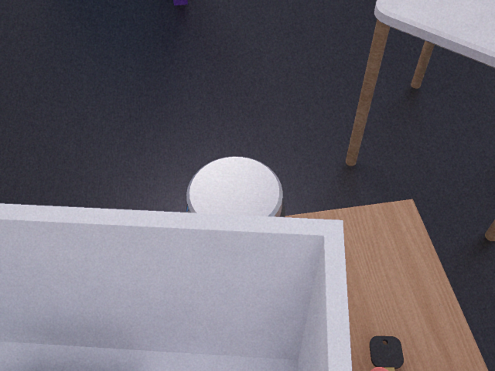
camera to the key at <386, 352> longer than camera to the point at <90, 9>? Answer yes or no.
no
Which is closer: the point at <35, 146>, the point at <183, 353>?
the point at <183, 353>
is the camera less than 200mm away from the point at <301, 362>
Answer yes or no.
no
